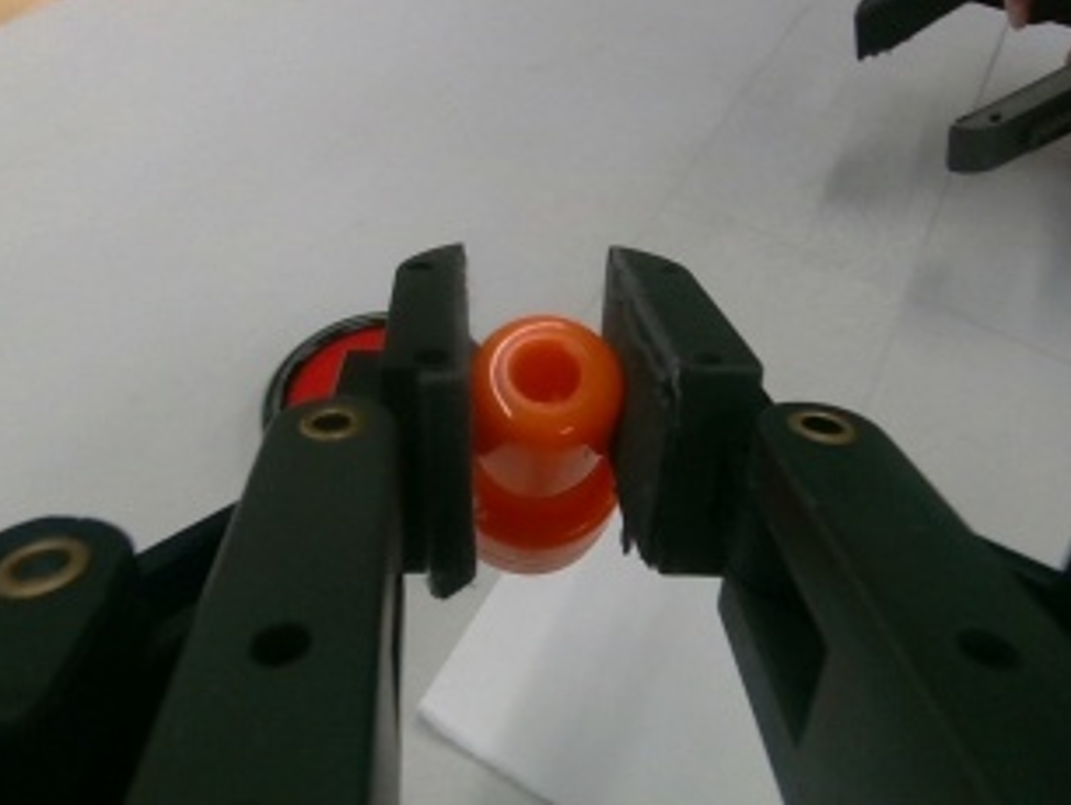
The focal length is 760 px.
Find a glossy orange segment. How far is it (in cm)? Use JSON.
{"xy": [547, 376], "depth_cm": 10.4}
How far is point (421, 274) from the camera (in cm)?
10.4
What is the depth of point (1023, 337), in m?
0.257
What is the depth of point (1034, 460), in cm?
22.5
